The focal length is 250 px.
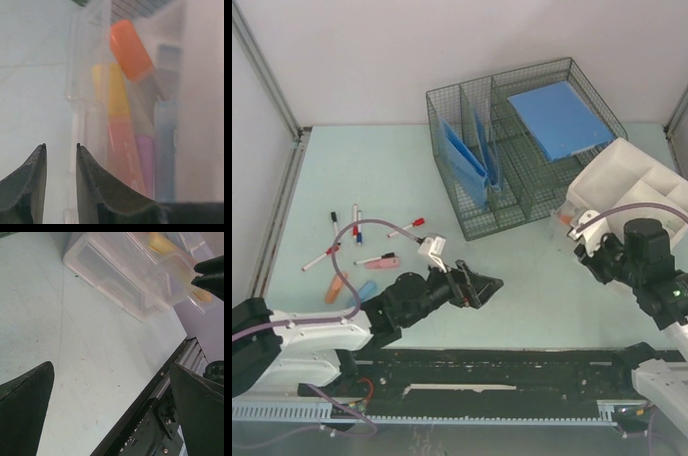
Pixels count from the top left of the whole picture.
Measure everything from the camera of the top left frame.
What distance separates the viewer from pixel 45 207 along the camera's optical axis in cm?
30.7

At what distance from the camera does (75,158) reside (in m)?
0.329

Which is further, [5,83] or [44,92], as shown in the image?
[44,92]

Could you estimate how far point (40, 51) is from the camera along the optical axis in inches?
12.63

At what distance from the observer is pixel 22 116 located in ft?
0.994

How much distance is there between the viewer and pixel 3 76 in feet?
0.970

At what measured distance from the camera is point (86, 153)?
0.402ft

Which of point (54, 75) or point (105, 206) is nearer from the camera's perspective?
point (105, 206)

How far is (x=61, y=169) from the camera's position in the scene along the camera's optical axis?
32.1 cm

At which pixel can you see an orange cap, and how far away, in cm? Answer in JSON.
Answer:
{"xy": [128, 49], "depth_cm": 21.2}

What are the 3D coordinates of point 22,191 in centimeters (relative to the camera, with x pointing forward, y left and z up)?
(7.5, 2.9, -2.6)

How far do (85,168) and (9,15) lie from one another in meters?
0.279

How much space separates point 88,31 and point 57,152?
17.5 centimetres

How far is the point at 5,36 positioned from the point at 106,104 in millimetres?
188

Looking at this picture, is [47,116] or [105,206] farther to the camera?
[47,116]

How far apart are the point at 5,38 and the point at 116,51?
0.171 meters

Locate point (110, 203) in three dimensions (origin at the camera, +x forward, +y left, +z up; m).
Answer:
(0.069, 0.000, -0.025)

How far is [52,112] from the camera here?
1.057 ft

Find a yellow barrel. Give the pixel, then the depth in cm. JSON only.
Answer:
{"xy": [117, 92], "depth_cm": 20.3}
